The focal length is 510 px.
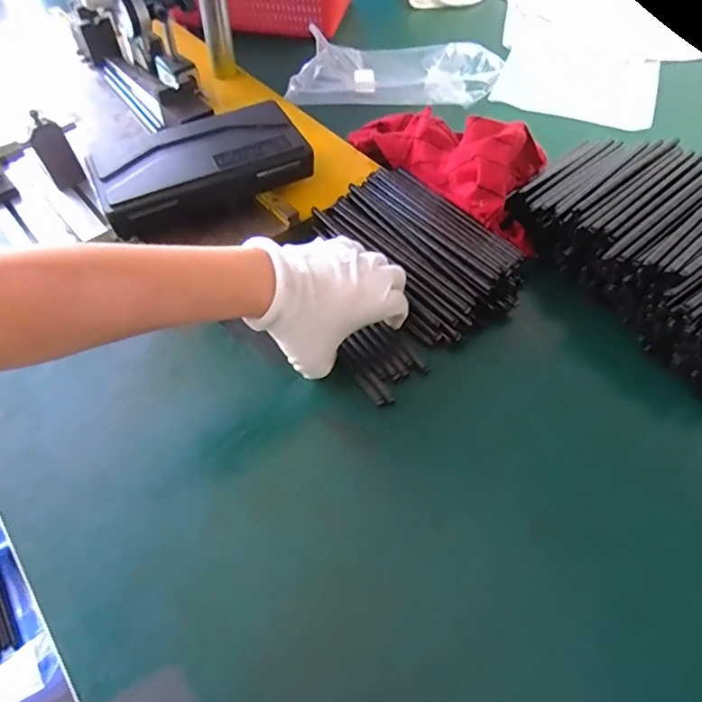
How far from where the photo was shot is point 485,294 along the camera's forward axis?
16.74 inches

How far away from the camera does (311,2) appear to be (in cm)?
68.2

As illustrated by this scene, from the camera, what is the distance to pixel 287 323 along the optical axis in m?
0.359

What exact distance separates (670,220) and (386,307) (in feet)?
0.809

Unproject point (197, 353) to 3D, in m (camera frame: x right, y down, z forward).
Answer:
(-0.129, 0.002, 0.429)

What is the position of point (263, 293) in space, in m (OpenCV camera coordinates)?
(-0.058, -0.038, 0.337)

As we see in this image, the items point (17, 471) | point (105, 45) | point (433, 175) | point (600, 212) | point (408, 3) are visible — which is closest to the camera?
point (17, 471)

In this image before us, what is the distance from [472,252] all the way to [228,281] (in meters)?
0.222

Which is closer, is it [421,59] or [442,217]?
[442,217]

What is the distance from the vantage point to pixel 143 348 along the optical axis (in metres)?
0.427

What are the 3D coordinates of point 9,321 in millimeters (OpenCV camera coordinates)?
(-165, -14, 248)

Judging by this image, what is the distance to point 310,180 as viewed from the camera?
518 mm

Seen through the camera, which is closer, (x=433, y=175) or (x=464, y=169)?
(x=464, y=169)

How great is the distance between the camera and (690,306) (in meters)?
0.380

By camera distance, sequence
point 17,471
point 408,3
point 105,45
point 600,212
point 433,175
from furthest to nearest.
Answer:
point 408,3
point 105,45
point 433,175
point 600,212
point 17,471

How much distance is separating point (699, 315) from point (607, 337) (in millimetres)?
112

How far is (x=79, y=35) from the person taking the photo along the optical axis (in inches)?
25.46

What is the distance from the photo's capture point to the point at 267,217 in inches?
20.66

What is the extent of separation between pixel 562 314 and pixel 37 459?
0.471 m

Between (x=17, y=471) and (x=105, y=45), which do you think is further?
(x=105, y=45)

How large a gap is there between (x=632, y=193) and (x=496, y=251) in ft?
0.427

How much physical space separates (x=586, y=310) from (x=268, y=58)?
1.993 ft

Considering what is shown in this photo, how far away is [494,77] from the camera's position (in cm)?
60.2
